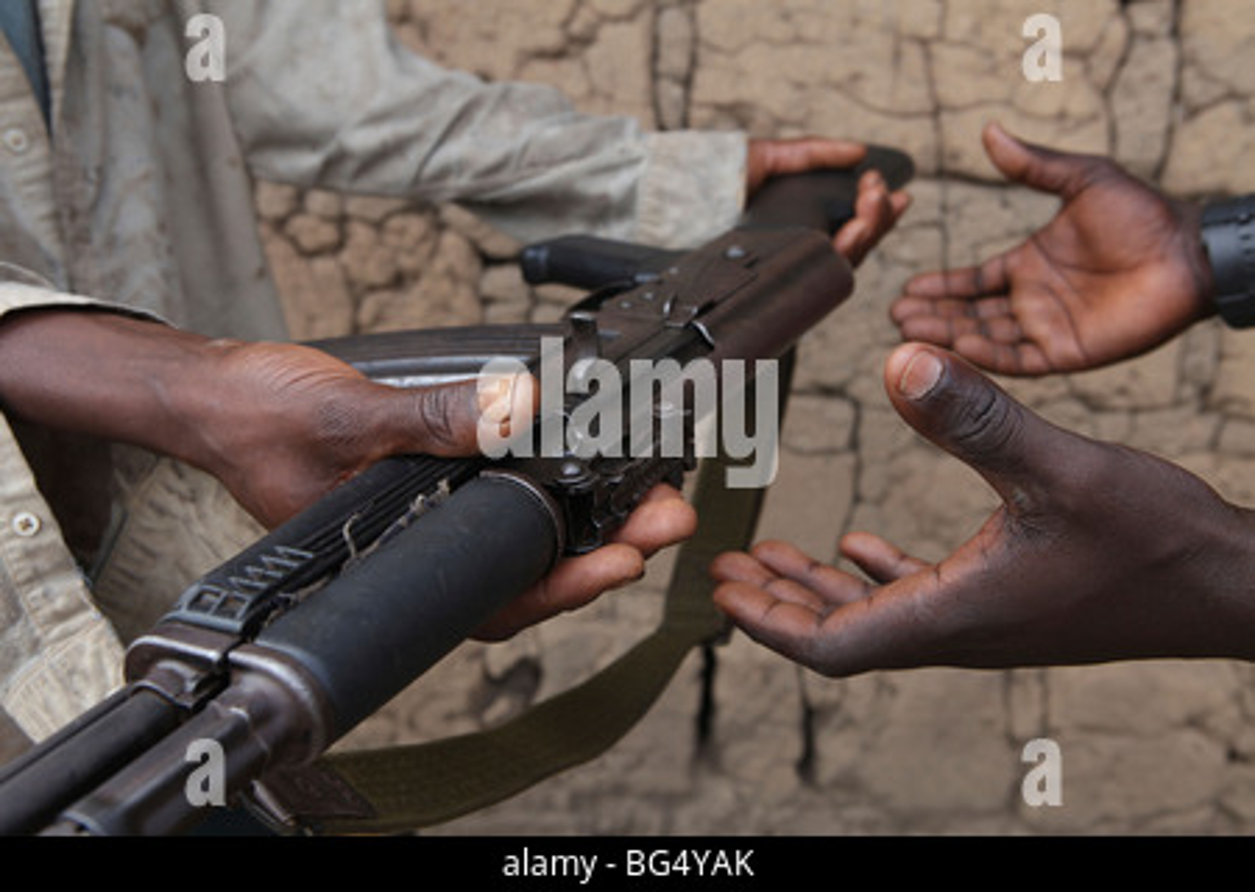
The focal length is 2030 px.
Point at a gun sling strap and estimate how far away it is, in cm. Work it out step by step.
Position in the image: (550, 723)
Opposite edges: (333, 834), (790, 388)
Apparent span = √((790 - 333)² + (834 - 388)²) = 639 px
True span ≈ 36.0 cm
Depth = focal length · true span / apparent span = 2030 · 36.0 / 639 = 114.4 cm
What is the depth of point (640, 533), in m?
0.97
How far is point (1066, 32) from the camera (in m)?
1.48
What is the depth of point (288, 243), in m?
1.61
